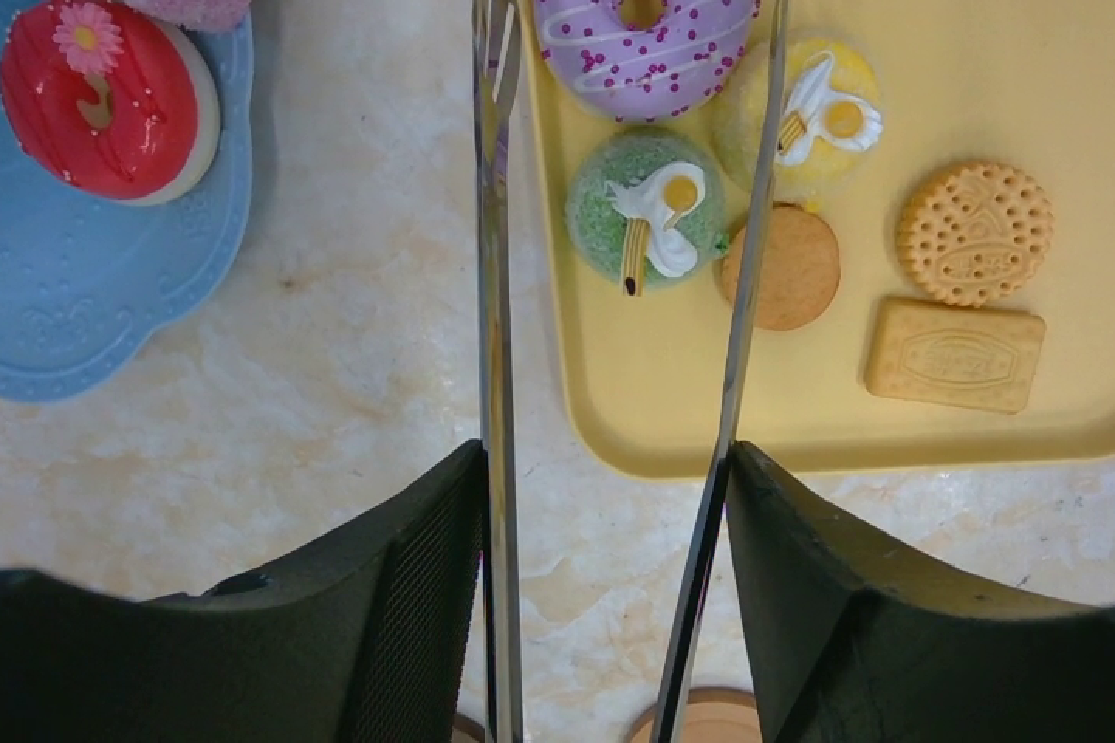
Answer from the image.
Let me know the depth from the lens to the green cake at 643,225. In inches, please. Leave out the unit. 8.4
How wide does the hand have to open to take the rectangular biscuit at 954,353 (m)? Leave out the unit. 0.036
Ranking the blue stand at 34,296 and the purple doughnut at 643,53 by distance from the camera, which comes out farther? blue stand
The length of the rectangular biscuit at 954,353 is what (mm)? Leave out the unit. 58
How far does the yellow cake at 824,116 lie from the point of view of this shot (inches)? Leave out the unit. 7.8
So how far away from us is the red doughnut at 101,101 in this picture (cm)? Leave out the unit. 22.2
